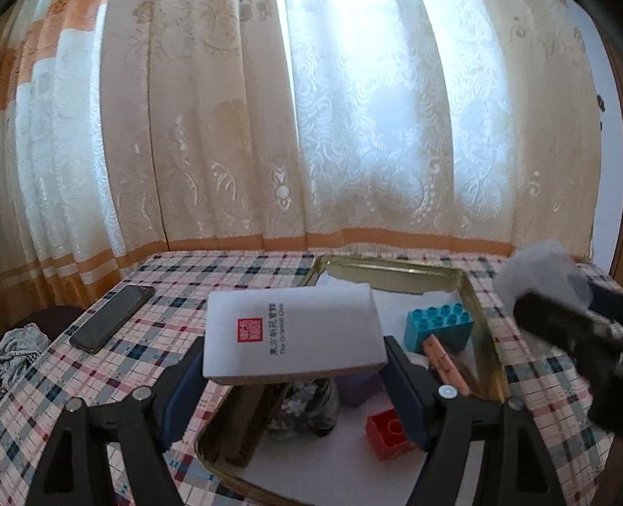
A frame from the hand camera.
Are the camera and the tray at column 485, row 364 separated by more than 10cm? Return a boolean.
True
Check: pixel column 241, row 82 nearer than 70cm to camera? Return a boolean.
True
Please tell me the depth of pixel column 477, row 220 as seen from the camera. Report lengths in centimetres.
42.7cm
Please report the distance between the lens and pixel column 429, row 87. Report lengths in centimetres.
32.6cm
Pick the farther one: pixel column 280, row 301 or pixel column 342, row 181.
Pixel column 342, row 181
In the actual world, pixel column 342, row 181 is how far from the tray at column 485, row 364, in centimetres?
36.2cm
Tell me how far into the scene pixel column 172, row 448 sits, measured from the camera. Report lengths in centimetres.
13.9cm
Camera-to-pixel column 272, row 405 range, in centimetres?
15.6cm
